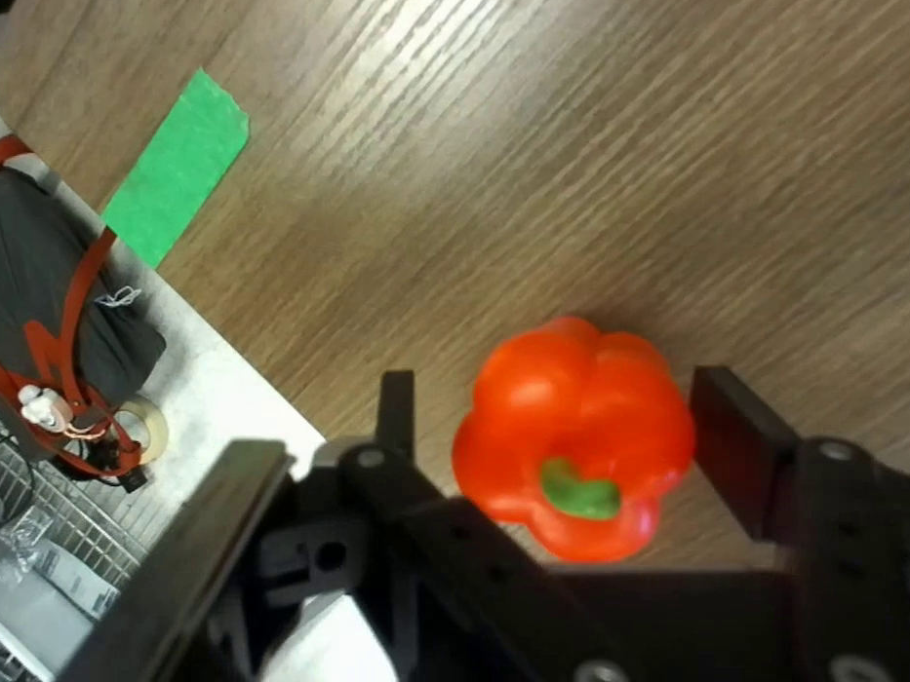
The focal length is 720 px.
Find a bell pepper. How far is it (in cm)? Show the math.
Pixel: (573, 439)
Edge pixels: (476, 382), (672, 486)
Apparent size = √((672 - 476)² + (486 - 382)²) = 222 px
Physical size ≈ 4.8 cm
Distance from the camera = focal length · physical size / apparent size = 720 · 4.8 / 222 = 15.6 cm
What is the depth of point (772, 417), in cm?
13.7
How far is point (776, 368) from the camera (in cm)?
18.4
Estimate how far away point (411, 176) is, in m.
0.198
